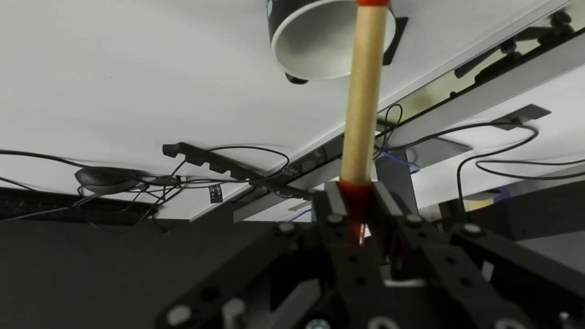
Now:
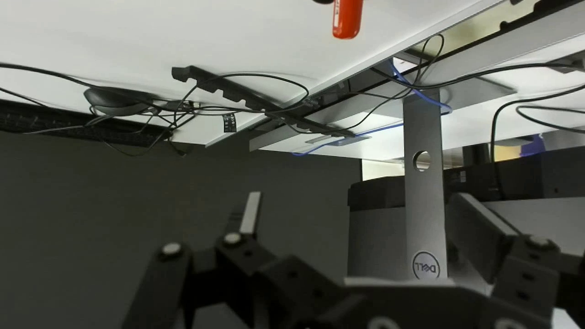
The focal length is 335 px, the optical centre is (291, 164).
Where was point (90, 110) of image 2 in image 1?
[78, 191]
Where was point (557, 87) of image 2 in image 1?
[505, 143]
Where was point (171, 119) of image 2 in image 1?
[159, 193]
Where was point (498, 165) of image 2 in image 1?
[469, 214]
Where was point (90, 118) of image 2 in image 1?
[76, 199]
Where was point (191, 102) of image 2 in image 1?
[178, 177]
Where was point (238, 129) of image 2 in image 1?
[224, 199]
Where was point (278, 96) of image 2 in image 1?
[261, 165]
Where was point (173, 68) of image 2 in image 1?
[164, 145]
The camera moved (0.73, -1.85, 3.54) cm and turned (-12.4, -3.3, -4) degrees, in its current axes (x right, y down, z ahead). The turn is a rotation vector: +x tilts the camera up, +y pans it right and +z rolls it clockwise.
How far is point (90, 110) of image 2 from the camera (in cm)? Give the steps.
In image 1: (78, 191)
Lens distortion: small
Corrected for the turn = (78, 191) rotated by (12.4, 3.3, 4) degrees = (103, 105)
Shift in x = 103 − 90 = 13 px
Pixels from centre = 103 − 291 = -188 px
Depth = (focal length × move right − pixels from centre × move ahead) / shift = (335 × 0.73 − (-188) × 3.54) / 13 = (244.55 − (-665.52)) / 13 = 910.07 / 13 = 70.0 cm
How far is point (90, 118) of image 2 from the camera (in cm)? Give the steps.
In image 1: (76, 199)
Lens distortion: small
Corrected for the turn = (76, 199) rotated by (12.4, 3.3, 4) degrees = (102, 112)
Shift in x = 102 − 90 = 12 px
Pixels from centre = 102 − 291 = -189 px
Depth = (focal length × move right − pixels from centre × move ahead) / shift = (335 × 0.73 − (-189) × 3.54) / 12 = (244.55 − (-669.06)) / 12 = 913.61 / 12 = 76.1 cm
